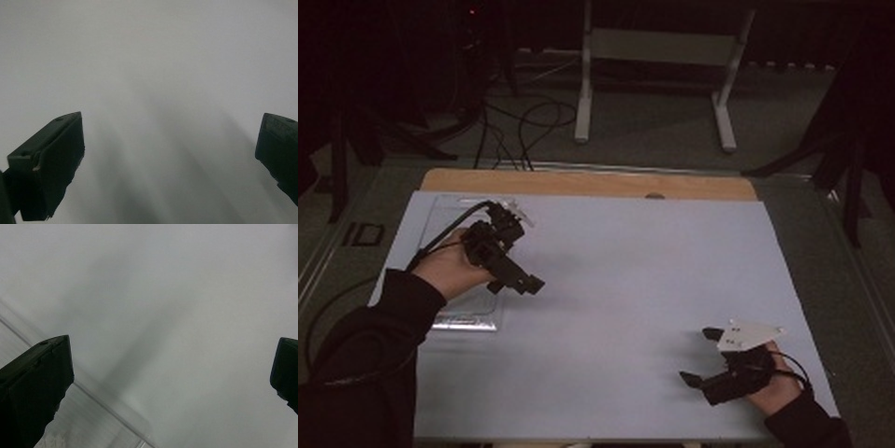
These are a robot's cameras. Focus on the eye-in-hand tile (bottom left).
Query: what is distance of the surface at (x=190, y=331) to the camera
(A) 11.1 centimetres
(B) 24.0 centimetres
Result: (B)
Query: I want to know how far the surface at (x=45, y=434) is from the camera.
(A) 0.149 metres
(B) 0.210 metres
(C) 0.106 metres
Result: (B)
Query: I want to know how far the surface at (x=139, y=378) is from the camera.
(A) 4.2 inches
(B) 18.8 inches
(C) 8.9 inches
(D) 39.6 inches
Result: (C)
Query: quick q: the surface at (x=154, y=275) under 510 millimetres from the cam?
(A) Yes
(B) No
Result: (A)
